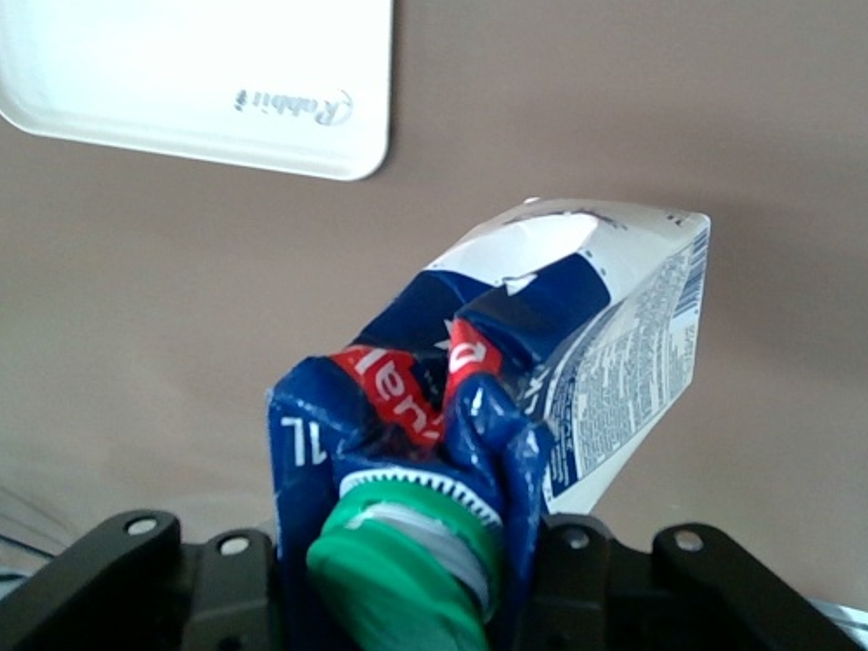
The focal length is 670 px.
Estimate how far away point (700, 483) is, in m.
0.569
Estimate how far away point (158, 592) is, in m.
0.103
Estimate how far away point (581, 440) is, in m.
0.167
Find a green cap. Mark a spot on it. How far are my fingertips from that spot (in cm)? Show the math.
Where the fingertips would meet: at (466, 489), depth ≈ 16.4 cm
Green cap: at (399, 605), depth ≈ 9.9 cm
Ahead = object depth - fingertip depth = 9.9 - 16.4 = -6.5 cm
Right of the fingertips ≈ -0.6 cm
Down from the fingertips ≈ -0.6 cm
Straight-line distance = sqrt(ahead^2 + right^2 + down^2) = sqrt((-6.5)^2 + (-0.6)^2 + (-0.6)^2) = 6.6 cm
